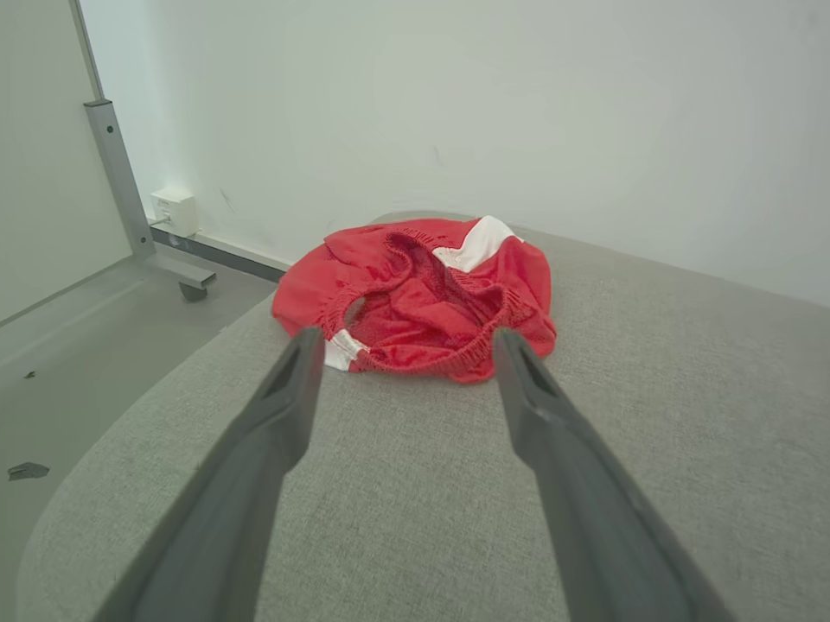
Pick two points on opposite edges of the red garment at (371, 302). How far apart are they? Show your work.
Physical size ≈ 20.3 cm
Opposite edges: (272, 306), (549, 297)
Size in pixels = √((549 − 272)² + (306 − 297)²) = 277 px
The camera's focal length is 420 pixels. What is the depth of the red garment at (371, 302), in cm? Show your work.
Distance = focal length × physical size / size in pixels = 420 × 20.3 / 277 = 30.8 cm
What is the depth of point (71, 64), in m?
0.678
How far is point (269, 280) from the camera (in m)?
0.967
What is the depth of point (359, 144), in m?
0.695
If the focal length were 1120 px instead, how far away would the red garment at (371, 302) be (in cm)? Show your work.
Distance = focal length × physical size / size in pixels = 1120 × 20.3 / 277 = 82.1 cm
